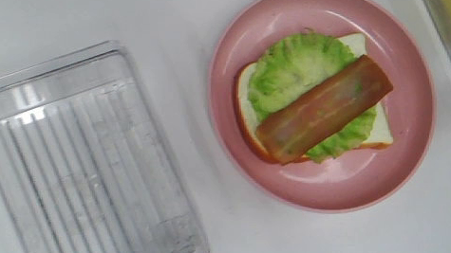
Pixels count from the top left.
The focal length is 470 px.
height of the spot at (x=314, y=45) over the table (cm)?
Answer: about 2.9 cm
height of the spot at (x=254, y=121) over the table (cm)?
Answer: about 2.4 cm
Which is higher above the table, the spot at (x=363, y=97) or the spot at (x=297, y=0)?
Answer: the spot at (x=363, y=97)
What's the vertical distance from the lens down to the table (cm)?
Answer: about 41.9 cm
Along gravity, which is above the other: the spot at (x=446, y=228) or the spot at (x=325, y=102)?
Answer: the spot at (x=325, y=102)
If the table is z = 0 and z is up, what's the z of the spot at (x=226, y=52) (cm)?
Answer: about 1.6 cm
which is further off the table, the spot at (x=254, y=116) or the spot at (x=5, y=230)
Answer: the spot at (x=254, y=116)
